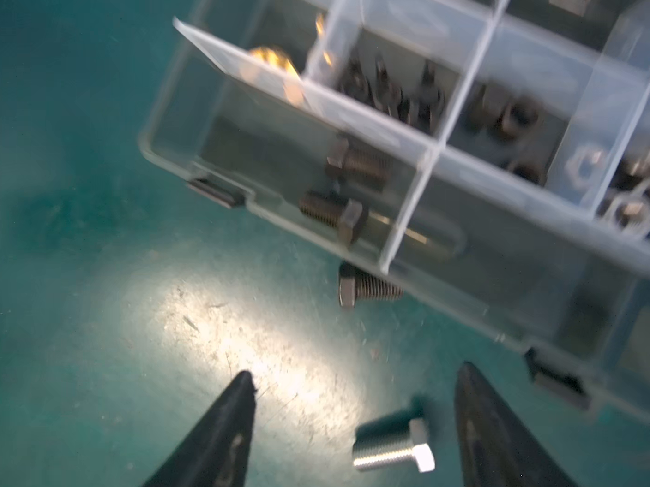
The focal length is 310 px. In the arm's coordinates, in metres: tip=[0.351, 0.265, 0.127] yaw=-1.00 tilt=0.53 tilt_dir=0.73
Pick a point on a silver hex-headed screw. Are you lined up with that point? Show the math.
Silver hex-headed screw: pixel (392, 447)
Going straight down, the gripper lands at: (362, 315)
Gap right in the picture ~ 0.019 m
Gap up in the picture ~ -0.073 m
Picture right, in the arm's axes = (cos(yaw), sin(yaw)) = (cos(-1.00), sin(-1.00)) = (0.540, -0.841)
Picture up, in the arm's axes = (-sin(yaw), cos(yaw)) = (0.841, 0.540)
Move = gap right * picture right + gap up * picture up = 0.019 * (0.540, -0.841) + (-0.073) * (0.841, 0.540) = (-0.051, -0.055) m
Goal = tip + move = (0.351, 0.265) + (-0.051, -0.055) = (0.300, 0.210) m
Distance to move = sqrt((-0.051)**2 + (-0.055)**2) = 0.075 m
Lined up (within 0.02 m)? 0.075 >= 0.02, so no
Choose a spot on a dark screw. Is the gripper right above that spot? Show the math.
Dark screw: pixel (366, 286)
Going straight down, the gripper lands at: (362, 315)
Gap right in the picture ~ 0.002 m
Gap up in the picture ~ 0.020 m
Picture right, in the arm's axes = (cos(yaw), sin(yaw)) = (cos(-1.00), sin(-1.00)) = (0.540, -0.841)
Picture up, in the arm's axes = (-sin(yaw), cos(yaw)) = (0.841, 0.540)
Move = gap right * picture right + gap up * picture up = 0.002 * (0.540, -0.841) + 0.020 * (0.841, 0.540) = (0.018, 0.009) m
Goal = tip + move = (0.351, 0.265) + (0.018, 0.009) = (0.369, 0.274) m
Distance to move = sqrt(0.018**2 + 0.009**2) = 0.02012 m
Lined up (within 0.02 m)? 0.02012 >= 0.02, so no
